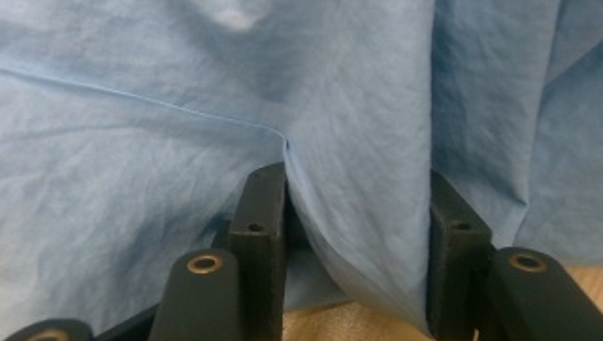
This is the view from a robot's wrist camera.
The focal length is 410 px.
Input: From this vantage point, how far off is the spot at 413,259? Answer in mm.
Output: 80
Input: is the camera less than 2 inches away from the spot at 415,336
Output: Nope
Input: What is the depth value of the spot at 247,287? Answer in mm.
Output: 76
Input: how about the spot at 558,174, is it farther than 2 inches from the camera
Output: Yep
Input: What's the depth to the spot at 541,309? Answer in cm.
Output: 5.9
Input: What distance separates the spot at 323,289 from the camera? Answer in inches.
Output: 3.6
